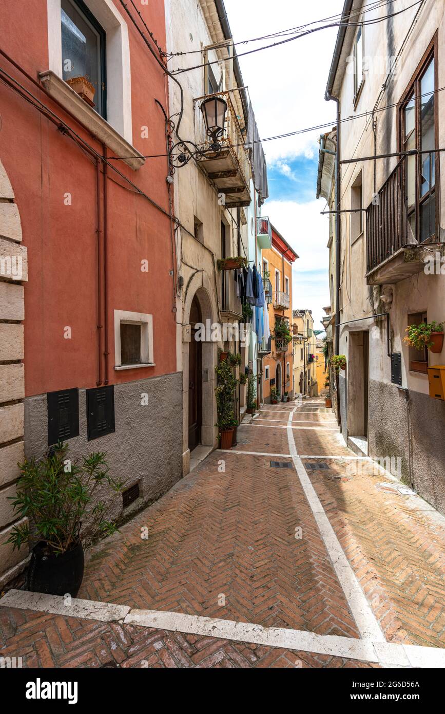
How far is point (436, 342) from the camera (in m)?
4.688
